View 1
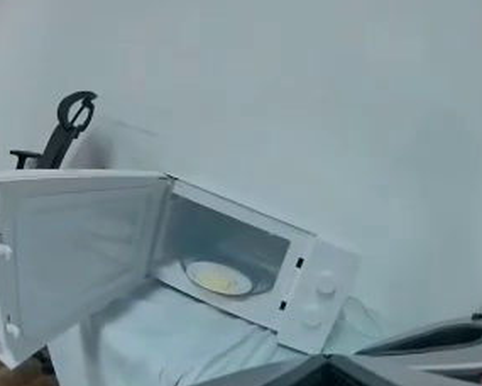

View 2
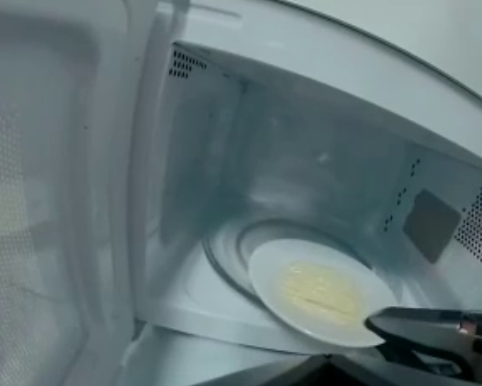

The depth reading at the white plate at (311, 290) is 8.1 inches.
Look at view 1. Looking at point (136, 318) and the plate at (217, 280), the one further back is the plate at (217, 280).
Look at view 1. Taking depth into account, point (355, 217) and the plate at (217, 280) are 19.3 inches apart.
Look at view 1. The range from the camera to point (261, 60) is 37.4 inches.
